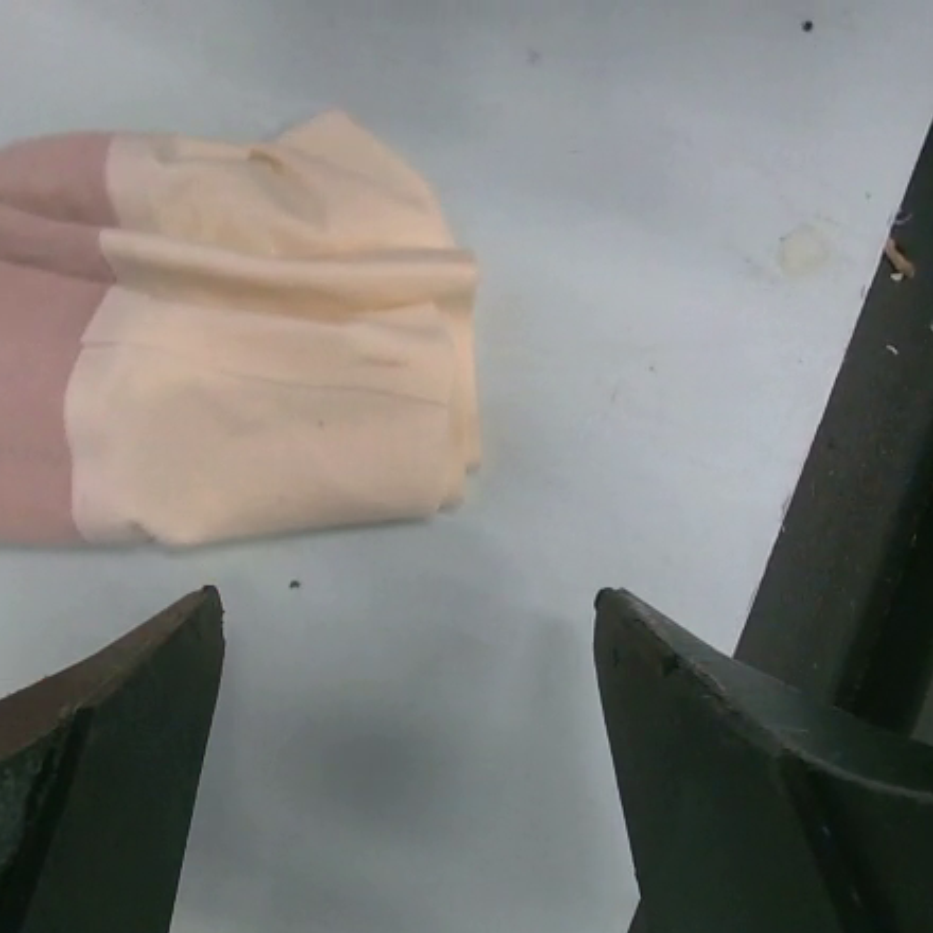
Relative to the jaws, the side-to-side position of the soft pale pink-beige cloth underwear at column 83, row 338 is 6.4 cm left.
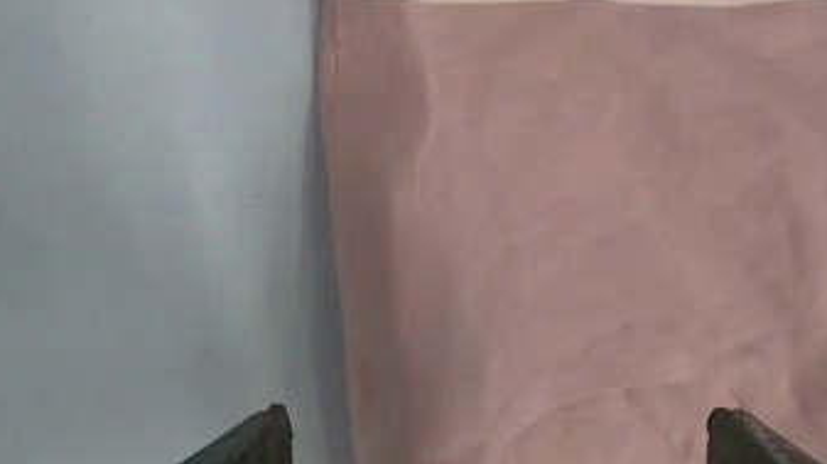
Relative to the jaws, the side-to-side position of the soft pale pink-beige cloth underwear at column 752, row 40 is 5.9 cm right.
